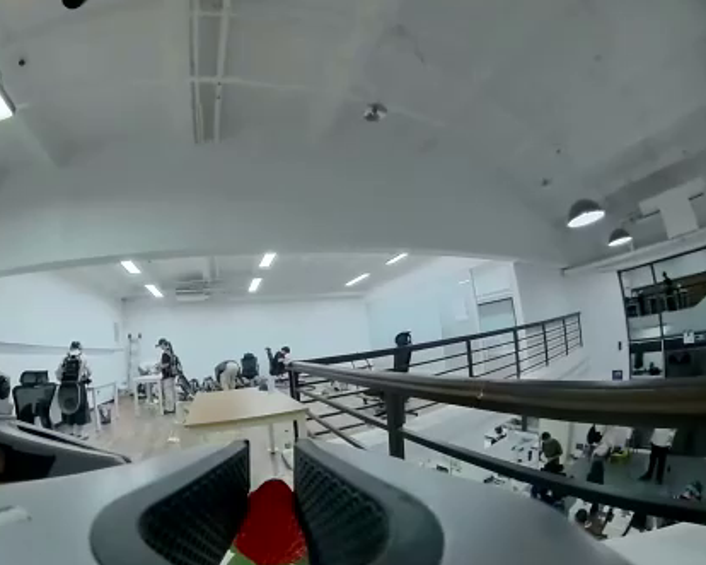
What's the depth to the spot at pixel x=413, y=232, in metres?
3.419 metres

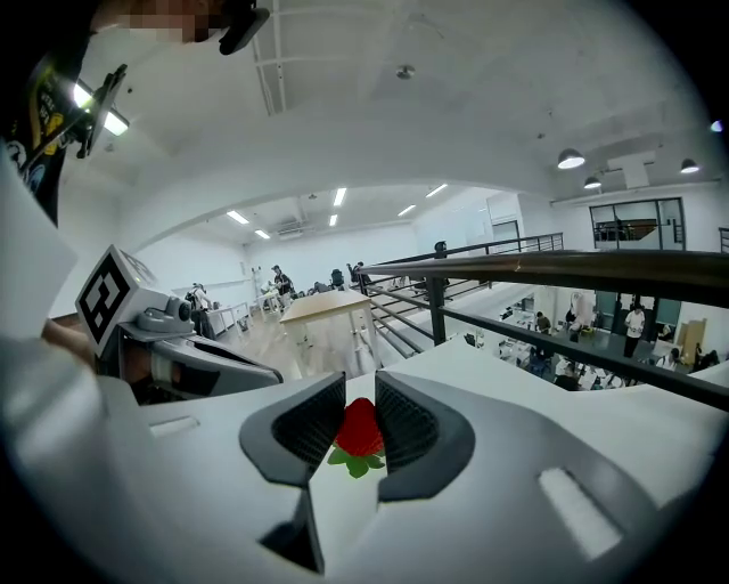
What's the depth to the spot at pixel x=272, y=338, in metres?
3.330 metres

